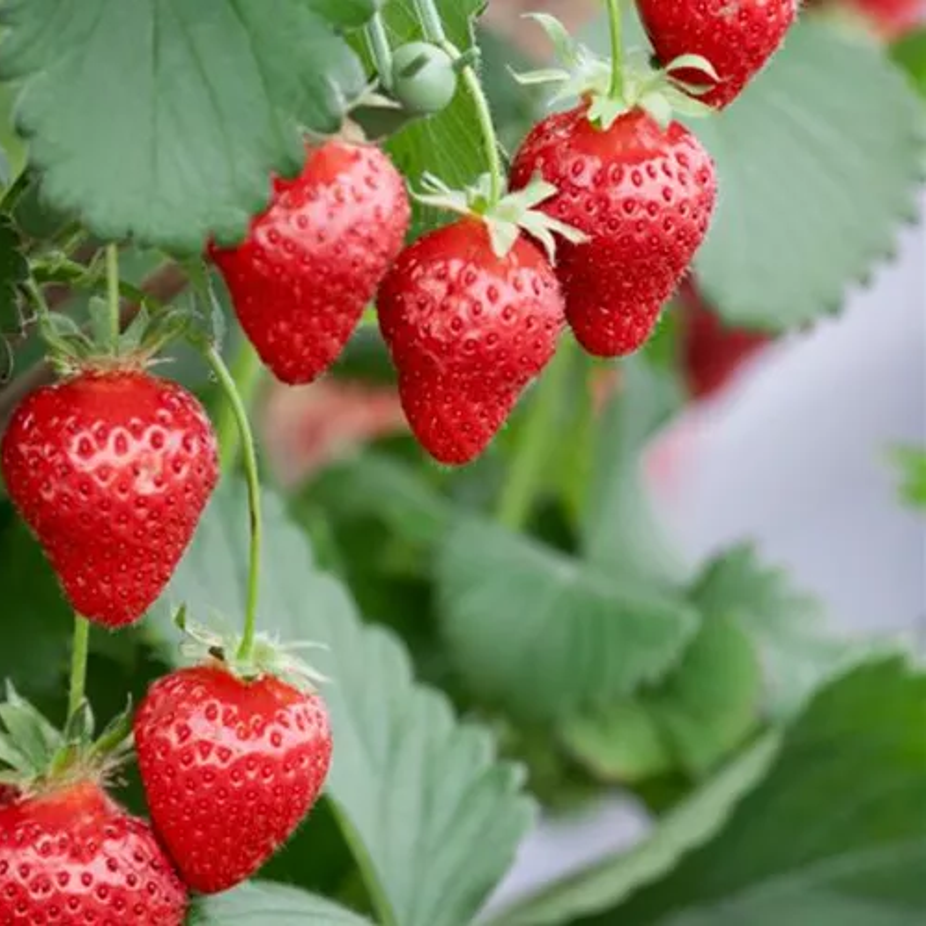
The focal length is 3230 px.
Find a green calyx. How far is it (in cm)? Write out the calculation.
Location: (626, 89)
Edges: (515, 75), (713, 108)
Apparent size = √((713 - 515)² + (108 - 75)²) = 201 px
Physical size ≈ 2.9 cm
Distance = focal length × physical size / apparent size = 3230 × 2.9 / 201 = 46.6 cm
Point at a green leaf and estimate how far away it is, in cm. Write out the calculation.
Location: (550, 625)
Edges: (439, 589), (676, 662)
Apparent size = √((676 - 439)² + (662 - 589)²) = 248 px
Physical size ≈ 5.9 cm
Distance = focal length × physical size / apparent size = 3230 × 5.9 / 248 = 76.8 cm
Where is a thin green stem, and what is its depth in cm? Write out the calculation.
Location: (250, 493)
Edges: (210, 345), (247, 656)
Apparent size = √((247 - 210)² + (656 - 345)²) = 313 px
Physical size ≈ 4.6 cm
Distance = focal length × physical size / apparent size = 3230 × 4.6 / 313 = 47.5 cm
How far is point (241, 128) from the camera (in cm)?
43.9
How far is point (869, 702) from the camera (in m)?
0.727
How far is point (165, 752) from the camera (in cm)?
47.7
